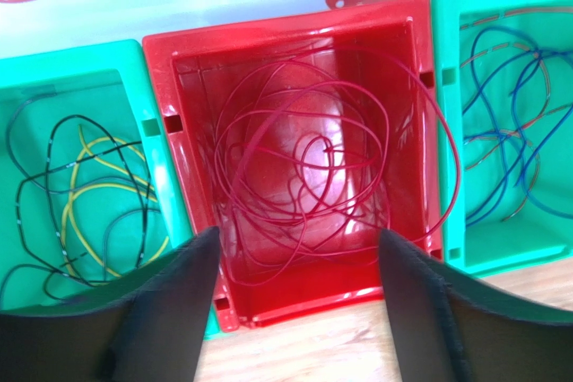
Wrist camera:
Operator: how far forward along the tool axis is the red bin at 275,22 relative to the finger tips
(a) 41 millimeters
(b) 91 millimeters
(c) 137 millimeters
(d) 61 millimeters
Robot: (d) 61 millimeters
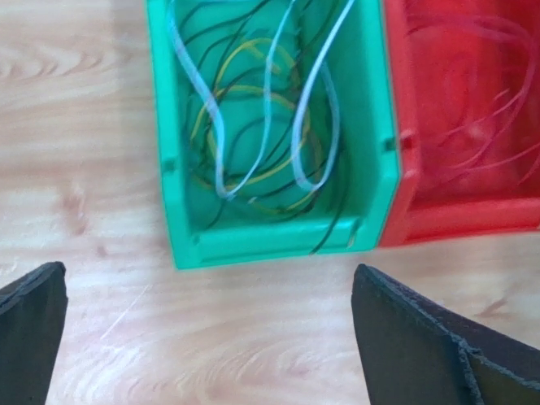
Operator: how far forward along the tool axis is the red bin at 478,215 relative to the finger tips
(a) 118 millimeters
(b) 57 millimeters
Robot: (a) 118 millimeters
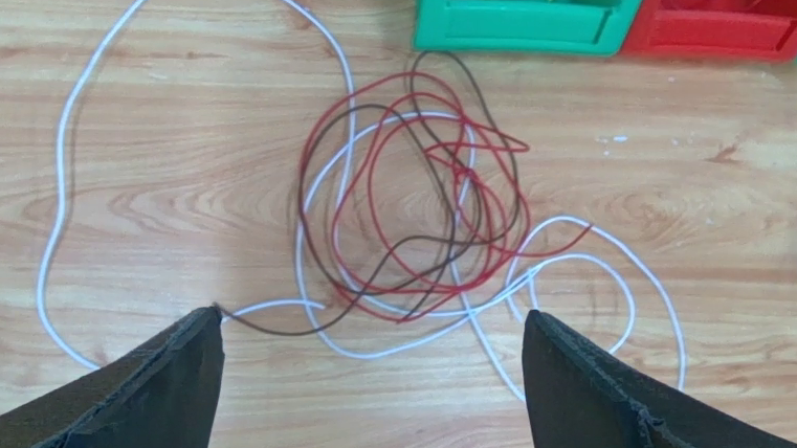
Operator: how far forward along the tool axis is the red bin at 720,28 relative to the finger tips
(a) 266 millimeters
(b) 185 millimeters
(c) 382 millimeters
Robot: (a) 266 millimeters
